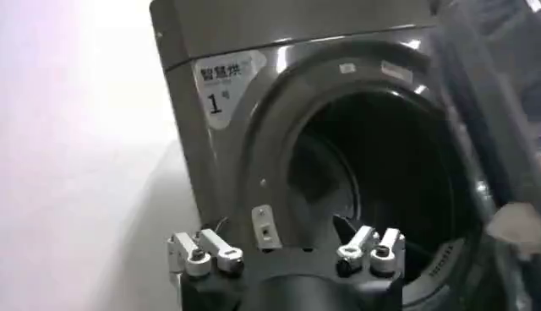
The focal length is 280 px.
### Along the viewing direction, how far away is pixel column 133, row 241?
approx. 1.233 m

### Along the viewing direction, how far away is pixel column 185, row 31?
approx. 0.465 m

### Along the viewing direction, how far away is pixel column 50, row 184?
approx. 1.204 m

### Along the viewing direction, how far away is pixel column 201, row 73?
approx. 0.456 m

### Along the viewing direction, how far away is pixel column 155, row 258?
approx. 1.240 m

